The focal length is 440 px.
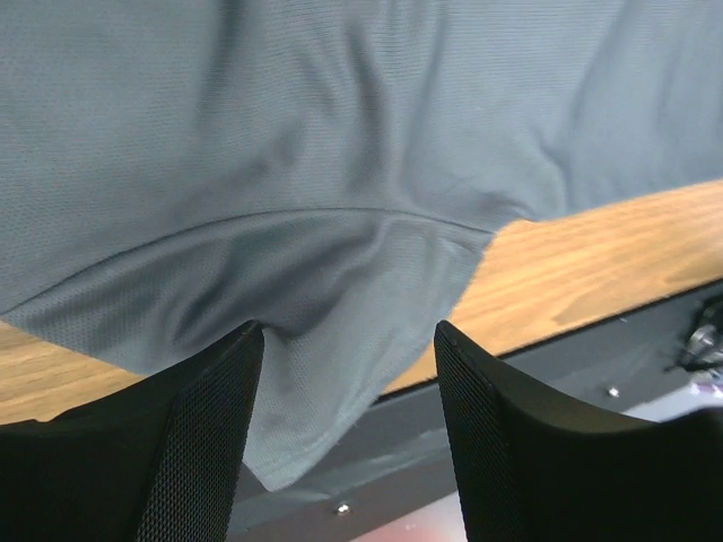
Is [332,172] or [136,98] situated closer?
[136,98]

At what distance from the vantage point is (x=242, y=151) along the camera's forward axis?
0.482ft

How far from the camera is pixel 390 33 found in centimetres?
14.7

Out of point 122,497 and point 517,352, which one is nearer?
point 122,497

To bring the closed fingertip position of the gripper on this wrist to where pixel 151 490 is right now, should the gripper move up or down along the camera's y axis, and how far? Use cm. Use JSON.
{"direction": "down", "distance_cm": 1.7}

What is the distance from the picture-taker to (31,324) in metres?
0.145

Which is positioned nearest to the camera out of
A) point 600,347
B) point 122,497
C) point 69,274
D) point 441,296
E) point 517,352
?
point 122,497

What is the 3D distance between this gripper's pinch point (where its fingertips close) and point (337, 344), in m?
0.062

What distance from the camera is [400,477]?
0.293 m

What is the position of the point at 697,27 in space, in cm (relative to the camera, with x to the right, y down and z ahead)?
(15.7, -11.7, 20.6)

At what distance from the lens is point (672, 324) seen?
359 millimetres

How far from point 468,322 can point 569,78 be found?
0.417ft

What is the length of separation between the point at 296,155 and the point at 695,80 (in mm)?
213

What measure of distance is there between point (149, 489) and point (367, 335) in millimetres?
147

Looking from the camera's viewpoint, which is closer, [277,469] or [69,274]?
[69,274]

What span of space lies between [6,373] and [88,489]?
12.6cm

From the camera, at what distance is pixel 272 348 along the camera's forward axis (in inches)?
7.59

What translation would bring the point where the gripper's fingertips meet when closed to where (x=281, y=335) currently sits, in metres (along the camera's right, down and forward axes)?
(-0.029, 0.007, 0.043)

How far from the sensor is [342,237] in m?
0.181

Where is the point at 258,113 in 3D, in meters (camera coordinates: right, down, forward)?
(-0.034, -0.053, 0.143)

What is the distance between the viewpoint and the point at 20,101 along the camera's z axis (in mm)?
116

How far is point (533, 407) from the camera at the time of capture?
78 mm

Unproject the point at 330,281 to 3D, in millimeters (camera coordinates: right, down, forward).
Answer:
(-15, 2, 189)

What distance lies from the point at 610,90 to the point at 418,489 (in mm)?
272

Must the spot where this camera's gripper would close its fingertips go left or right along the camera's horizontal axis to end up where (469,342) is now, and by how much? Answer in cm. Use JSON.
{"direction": "right", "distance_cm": 3.5}

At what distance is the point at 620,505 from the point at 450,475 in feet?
0.993

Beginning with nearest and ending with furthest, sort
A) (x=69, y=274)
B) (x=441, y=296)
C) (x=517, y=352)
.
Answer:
(x=69, y=274), (x=441, y=296), (x=517, y=352)
